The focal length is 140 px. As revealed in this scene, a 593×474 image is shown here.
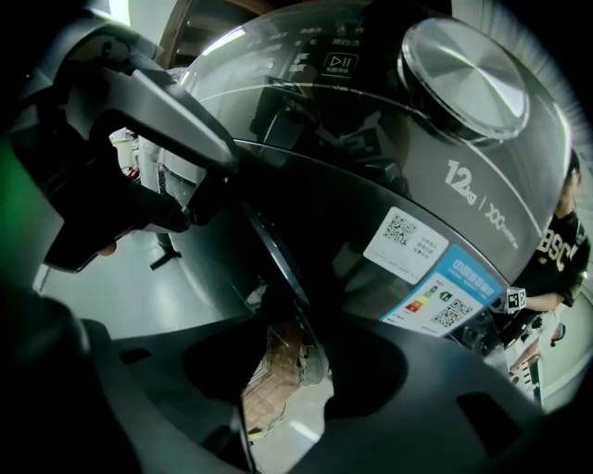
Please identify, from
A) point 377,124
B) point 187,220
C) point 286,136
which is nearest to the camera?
point 377,124

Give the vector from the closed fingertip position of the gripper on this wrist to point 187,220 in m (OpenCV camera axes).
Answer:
(-0.084, -0.071, -0.009)

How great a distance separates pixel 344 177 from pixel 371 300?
0.08 meters

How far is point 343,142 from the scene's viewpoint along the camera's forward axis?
0.196 feet

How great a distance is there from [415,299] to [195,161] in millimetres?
149

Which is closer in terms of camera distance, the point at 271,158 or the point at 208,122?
the point at 208,122

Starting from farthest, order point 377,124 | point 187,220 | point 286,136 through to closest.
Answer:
point 187,220 → point 286,136 → point 377,124

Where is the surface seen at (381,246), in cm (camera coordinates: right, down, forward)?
(4.6, 0.3, 7.0)

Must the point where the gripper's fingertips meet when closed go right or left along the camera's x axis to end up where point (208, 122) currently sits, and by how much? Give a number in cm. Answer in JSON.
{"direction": "left", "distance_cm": 4.2}

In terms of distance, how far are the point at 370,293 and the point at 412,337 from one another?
5.9cm

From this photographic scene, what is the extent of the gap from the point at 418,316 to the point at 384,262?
5.1 centimetres

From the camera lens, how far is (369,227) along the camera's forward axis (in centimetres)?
7.0

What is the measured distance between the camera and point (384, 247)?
0.225ft

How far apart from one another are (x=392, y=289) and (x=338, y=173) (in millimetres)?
75

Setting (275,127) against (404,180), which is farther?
(275,127)

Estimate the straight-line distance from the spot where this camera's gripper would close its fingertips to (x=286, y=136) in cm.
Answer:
12.2

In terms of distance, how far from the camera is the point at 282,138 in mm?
75

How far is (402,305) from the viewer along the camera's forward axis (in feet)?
0.24

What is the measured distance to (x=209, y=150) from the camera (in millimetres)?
60

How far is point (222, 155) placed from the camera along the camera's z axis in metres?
0.07

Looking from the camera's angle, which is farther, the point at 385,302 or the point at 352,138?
the point at 385,302

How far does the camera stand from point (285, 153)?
78 millimetres

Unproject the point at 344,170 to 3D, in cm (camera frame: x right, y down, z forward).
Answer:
(2.4, -3.7, 6.6)

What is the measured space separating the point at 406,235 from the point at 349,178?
1.63 inches

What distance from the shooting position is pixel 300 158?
7.4 cm

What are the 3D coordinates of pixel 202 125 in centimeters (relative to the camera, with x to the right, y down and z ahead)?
(-5.1, -6.3, 5.3)
